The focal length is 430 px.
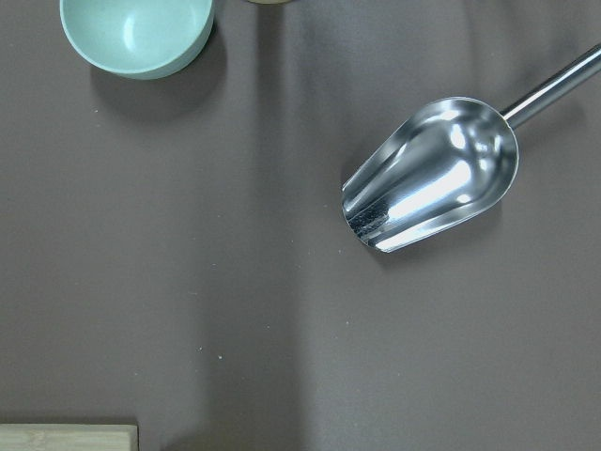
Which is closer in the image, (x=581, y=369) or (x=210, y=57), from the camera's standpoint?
(x=581, y=369)

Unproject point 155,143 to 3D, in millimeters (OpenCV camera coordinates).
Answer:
(-138, -76, 409)

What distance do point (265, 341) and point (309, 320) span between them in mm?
43

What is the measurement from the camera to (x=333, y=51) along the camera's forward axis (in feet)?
1.321

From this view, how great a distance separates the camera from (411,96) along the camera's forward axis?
392mm

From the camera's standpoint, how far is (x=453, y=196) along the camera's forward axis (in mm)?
367

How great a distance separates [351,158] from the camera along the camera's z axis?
0.392m

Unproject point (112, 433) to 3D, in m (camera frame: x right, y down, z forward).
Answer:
(-0.164, 0.181, 0.375)

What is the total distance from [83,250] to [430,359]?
0.329m

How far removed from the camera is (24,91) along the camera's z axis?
42.6cm

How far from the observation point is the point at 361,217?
1.254 feet

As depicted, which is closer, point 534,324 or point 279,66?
point 534,324

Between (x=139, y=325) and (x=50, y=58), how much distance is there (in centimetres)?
27.6

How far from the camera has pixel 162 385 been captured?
388mm

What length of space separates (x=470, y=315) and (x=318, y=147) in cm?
19.7

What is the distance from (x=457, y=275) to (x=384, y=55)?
8.21 inches

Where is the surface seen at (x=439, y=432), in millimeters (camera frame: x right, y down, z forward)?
(115, 175, 365)

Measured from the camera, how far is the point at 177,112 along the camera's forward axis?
0.410 metres

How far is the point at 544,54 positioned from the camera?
386mm

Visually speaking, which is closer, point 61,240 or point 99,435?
point 99,435

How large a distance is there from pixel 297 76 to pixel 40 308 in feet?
1.057
